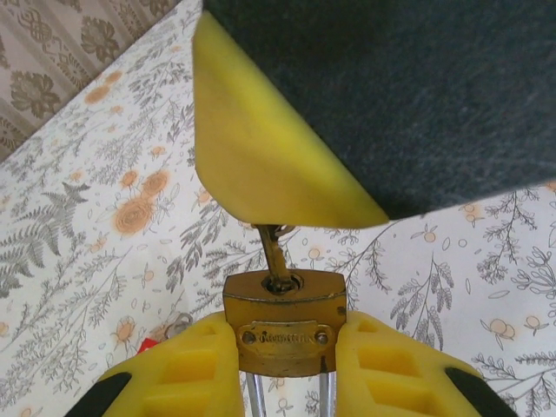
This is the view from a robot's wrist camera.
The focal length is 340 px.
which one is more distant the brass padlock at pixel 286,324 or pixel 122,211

Pixel 122,211, by depth.

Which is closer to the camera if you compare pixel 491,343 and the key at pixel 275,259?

The key at pixel 275,259 is nearer.

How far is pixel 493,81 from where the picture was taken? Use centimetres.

It's about 3.5 centimetres away.

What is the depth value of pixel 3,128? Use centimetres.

About 48.7 centimetres from the camera.

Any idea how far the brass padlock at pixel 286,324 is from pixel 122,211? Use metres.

About 0.319 metres apart.

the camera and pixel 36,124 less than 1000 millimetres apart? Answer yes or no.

Yes

